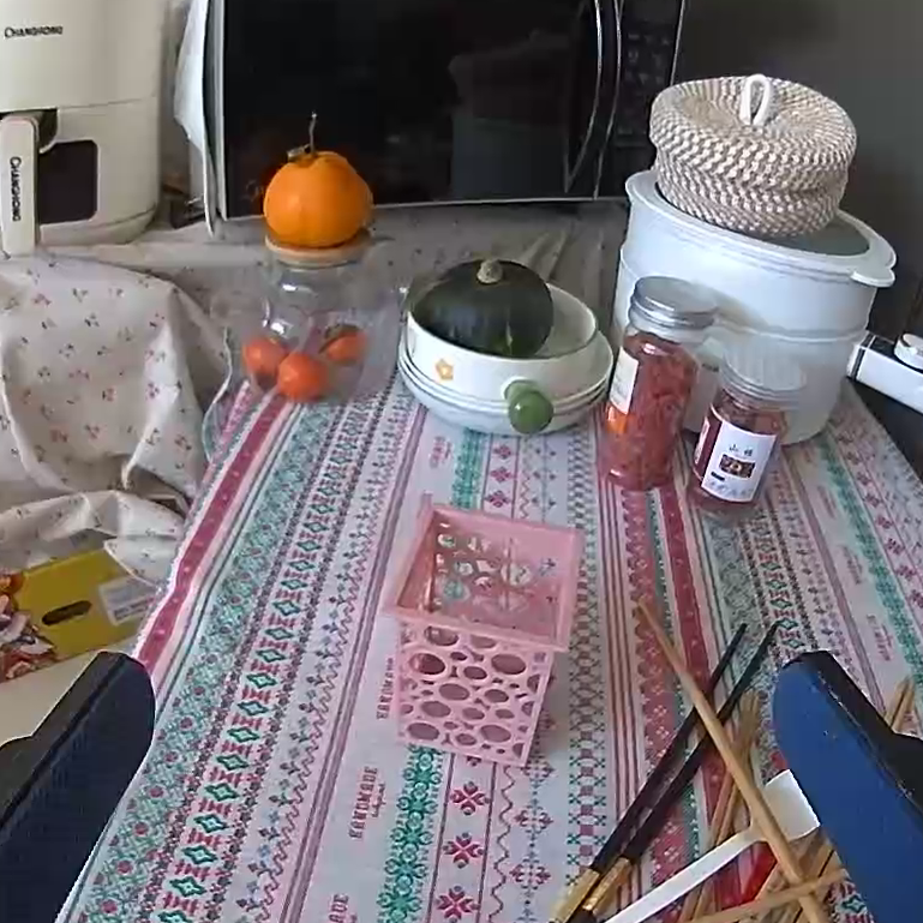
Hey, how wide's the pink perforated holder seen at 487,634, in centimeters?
7.0cm wide.
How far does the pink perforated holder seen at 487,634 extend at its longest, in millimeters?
It measures roughly 120mm.
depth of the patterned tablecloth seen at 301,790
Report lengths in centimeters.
It's roughly 32.3cm from the lens.
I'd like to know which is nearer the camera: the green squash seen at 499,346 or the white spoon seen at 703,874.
Looks like the white spoon.
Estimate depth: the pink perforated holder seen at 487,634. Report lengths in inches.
The depth is 11.5in.
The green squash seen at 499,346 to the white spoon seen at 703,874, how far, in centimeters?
I'd say 39.2cm.
